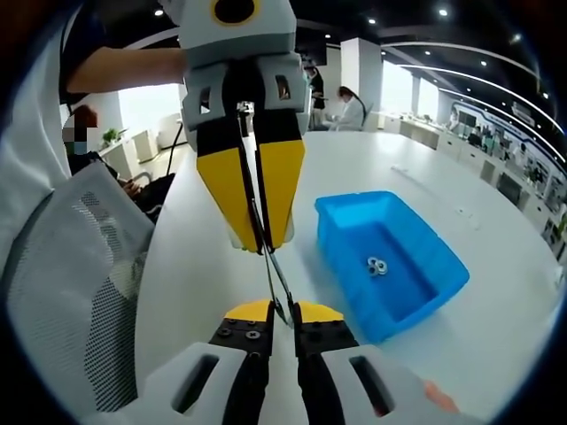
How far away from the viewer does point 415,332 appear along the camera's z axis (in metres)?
0.125

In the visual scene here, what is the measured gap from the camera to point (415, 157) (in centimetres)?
57.1

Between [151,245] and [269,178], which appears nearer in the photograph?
[269,178]

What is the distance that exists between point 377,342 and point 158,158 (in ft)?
13.689

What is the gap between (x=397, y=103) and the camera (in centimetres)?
348.9

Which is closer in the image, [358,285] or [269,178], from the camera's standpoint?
[269,178]

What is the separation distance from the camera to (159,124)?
3.095 m

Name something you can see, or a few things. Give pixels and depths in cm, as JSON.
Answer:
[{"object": "container", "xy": [391, 258], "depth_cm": 20.4}]

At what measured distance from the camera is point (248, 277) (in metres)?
0.192

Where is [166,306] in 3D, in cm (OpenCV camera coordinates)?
(-12.7, 9.6, 15.3)

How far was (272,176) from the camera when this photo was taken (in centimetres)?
8.0

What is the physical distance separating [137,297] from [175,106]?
4.409m

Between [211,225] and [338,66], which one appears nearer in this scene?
[211,225]

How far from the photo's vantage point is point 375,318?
118mm

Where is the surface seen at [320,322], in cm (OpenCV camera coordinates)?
(1.7, 5.2, 8.0)

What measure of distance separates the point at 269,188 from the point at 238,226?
0.021 m

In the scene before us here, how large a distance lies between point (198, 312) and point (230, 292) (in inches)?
1.60

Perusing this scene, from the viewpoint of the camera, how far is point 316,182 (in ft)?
1.209
